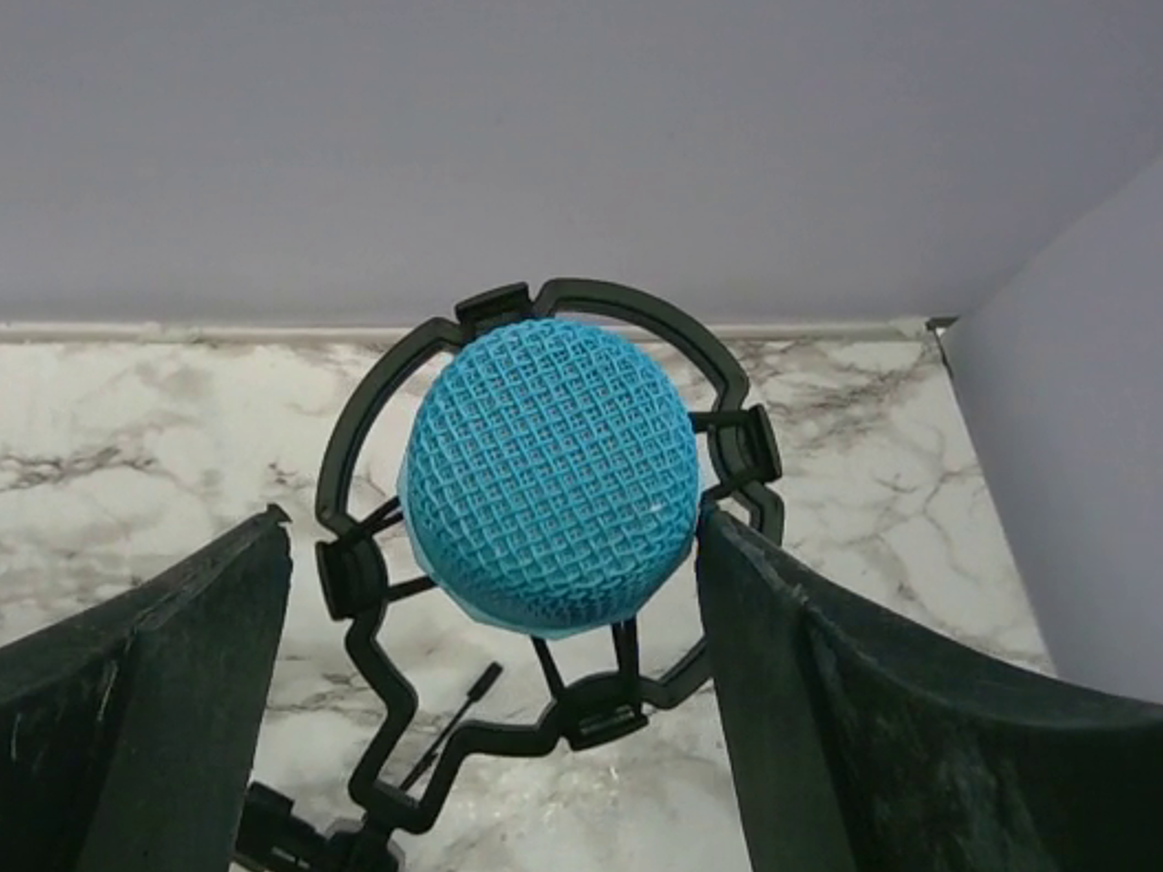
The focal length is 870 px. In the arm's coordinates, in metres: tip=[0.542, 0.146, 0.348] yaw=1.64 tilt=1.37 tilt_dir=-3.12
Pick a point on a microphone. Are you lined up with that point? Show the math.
Microphone: pixel (551, 467)
Spot straight below the gripper: (490, 533)
Error right in the image ≈ 0.002 m
Error up in the image ≈ -0.005 m, ignoring height (the point only appears above the landing spot because of the viewpoint)
Image right, in the arm's axes = (cos(yaw), sin(yaw)) = (cos(1.64), sin(1.64)) = (-0.069, 0.998)
Image up, in the arm's axes = (-sin(yaw), cos(yaw)) = (-0.998, -0.069)
Move = error right · image right + error up · image up = 0.002 · (-0.069, 0.998) + (-0.005) · (-0.998, -0.069) = (0.005, 0.002) m
Goal = tip + move = (0.542, 0.146) + (0.005, 0.002) = (0.547, 0.148) m
Length of the move = √(0.005² + 0.002²) = 0.005 m
Lined up (within 0.02 m)? 0.005 < 0.02, so yes
